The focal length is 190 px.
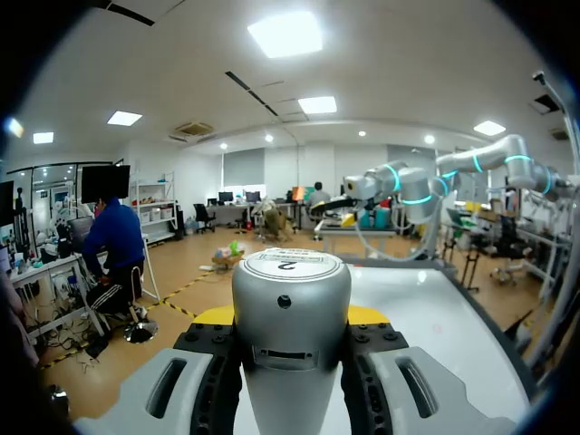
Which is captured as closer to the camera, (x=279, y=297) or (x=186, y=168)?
(x=279, y=297)

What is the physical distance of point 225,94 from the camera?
228.1cm

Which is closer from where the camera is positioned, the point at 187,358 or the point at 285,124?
the point at 187,358

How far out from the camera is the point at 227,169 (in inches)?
217.42

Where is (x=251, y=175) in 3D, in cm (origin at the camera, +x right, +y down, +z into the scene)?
(-126.0, -143.0, 537.5)

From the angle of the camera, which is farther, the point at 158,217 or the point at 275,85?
the point at 158,217

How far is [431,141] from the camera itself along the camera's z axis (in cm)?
367.8

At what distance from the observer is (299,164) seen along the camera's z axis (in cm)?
501.1

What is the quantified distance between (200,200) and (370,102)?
5021 mm

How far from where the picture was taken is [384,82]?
6.234ft

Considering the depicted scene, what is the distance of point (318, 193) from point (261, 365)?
4228mm

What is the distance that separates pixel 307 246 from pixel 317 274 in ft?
12.311

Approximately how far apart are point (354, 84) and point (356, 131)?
6.452 ft

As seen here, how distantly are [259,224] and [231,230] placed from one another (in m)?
1.289

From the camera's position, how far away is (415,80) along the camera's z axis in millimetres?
1631

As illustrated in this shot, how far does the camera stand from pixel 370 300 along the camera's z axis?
0.481 metres

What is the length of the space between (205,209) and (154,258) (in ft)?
7.782

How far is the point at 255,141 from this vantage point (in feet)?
15.648

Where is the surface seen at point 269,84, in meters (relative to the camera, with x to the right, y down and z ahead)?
(-0.355, -1.970, 2.169)

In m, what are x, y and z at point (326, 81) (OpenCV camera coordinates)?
(0.441, -1.983, 2.088)

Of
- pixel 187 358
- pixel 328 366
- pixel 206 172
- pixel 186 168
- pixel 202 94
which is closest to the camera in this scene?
pixel 187 358

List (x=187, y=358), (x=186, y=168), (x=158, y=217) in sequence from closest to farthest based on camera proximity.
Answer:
(x=187, y=358) → (x=158, y=217) → (x=186, y=168)

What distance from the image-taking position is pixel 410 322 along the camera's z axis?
35.5cm
